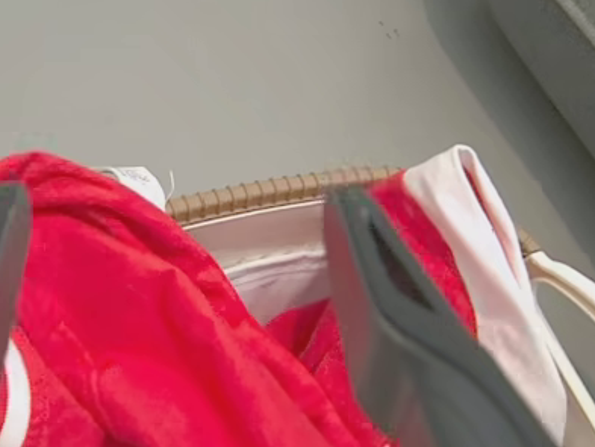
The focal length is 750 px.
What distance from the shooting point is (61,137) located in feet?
1.498

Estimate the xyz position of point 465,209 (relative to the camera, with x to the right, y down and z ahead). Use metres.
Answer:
(0.061, -0.006, 0.290)

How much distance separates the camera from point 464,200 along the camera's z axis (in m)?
0.289

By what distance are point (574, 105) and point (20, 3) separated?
1.266ft

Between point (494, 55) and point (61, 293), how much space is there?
1.535 feet

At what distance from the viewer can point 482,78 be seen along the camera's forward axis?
23.83 inches

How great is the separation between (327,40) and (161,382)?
380mm

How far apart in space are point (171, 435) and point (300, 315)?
0.131 meters

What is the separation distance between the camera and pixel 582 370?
0.500 meters

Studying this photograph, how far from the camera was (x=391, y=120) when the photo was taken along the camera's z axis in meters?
0.555

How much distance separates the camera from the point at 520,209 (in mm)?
554

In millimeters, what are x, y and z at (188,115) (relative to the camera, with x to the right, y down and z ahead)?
(-73, -73, 497)

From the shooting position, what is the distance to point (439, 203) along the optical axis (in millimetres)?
290

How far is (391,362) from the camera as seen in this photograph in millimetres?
84

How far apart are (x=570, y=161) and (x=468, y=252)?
33.3cm

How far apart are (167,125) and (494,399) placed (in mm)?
433

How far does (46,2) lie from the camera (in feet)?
1.647

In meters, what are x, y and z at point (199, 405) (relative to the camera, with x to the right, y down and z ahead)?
(-0.033, 0.061, 0.253)
